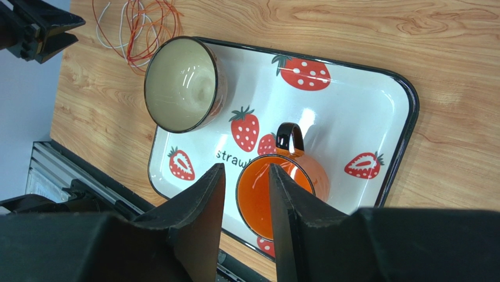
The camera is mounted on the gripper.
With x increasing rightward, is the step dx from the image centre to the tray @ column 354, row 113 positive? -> yes
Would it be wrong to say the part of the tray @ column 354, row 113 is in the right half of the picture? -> no
